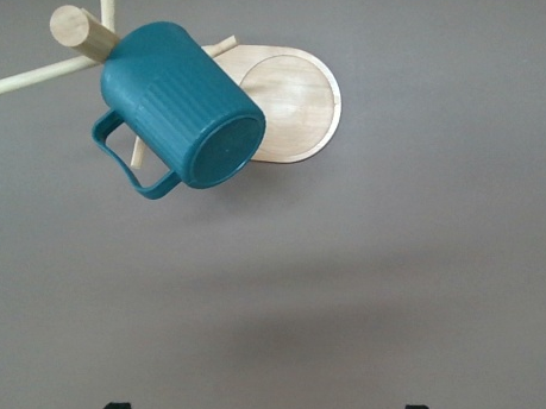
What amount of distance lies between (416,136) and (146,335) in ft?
1.428

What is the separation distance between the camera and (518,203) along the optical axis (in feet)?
1.851

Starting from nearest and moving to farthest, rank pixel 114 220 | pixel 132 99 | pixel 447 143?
pixel 132 99 → pixel 447 143 → pixel 114 220

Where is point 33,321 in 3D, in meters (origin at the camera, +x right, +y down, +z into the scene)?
(-0.319, 0.157, 0.622)

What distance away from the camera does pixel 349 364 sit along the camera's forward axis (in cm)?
59.5

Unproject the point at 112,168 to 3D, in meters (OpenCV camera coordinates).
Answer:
(-0.202, -0.045, 0.599)

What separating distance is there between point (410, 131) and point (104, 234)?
1.349 feet

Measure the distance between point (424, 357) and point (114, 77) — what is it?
495mm

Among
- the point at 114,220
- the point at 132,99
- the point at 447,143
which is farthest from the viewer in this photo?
the point at 114,220

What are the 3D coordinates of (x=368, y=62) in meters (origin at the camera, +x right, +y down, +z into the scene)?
(0.116, -0.172, 0.567)

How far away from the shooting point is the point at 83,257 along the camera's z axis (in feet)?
2.003

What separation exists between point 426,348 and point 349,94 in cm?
34.3

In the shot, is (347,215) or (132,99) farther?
(347,215)

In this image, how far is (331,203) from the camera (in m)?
0.582

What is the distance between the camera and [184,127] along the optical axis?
1.009 ft

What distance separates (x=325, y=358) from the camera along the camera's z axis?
59.7 cm

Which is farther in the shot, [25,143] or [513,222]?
[25,143]

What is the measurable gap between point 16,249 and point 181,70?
16.92 inches

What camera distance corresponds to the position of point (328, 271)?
1.930 ft

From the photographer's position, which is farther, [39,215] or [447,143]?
[39,215]

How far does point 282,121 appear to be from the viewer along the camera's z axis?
22.56 inches

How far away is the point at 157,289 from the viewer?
0.607m

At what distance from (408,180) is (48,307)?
0.500 metres
